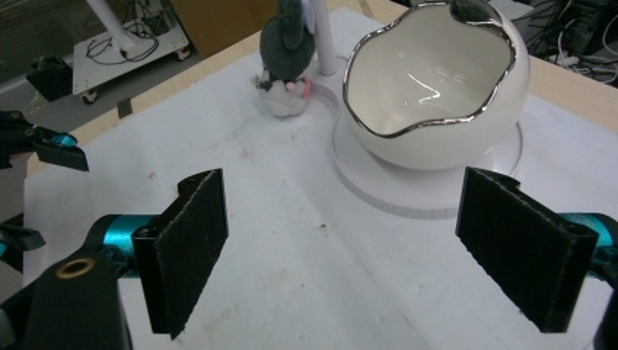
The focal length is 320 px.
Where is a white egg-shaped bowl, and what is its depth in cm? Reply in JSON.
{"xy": [436, 76], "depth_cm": 28.0}
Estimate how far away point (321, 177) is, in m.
0.299
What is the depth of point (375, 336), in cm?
21.0
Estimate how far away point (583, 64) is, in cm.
115.9
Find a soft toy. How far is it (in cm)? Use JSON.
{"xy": [286, 40], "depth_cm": 28.3}
